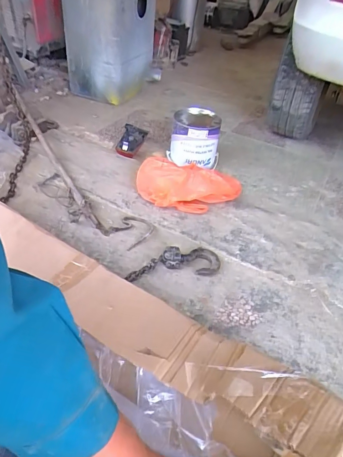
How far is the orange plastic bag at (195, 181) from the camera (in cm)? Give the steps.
Endpoints: (137, 173), (237, 197)
Actual span ≈ 28.4 cm
Span in the image = sqrt((237 - 137)^2 + (197 - 173)^2) = 103 px
Focal length ≈ 340 px
Distance = focal length * actual span / span in the image = 340 * 28.4 / 103 = 93.7 cm
